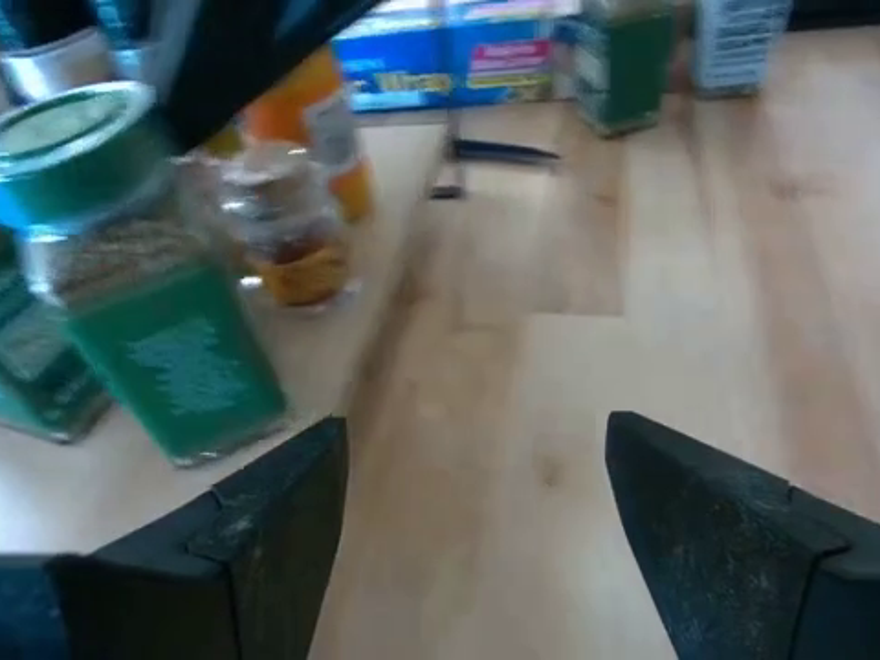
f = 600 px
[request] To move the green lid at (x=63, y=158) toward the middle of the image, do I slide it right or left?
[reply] right
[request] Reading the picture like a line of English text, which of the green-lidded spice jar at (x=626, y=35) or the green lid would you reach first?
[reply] the green lid
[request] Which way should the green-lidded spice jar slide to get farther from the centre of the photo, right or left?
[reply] right
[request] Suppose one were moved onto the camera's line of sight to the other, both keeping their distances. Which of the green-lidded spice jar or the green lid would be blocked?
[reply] the green-lidded spice jar
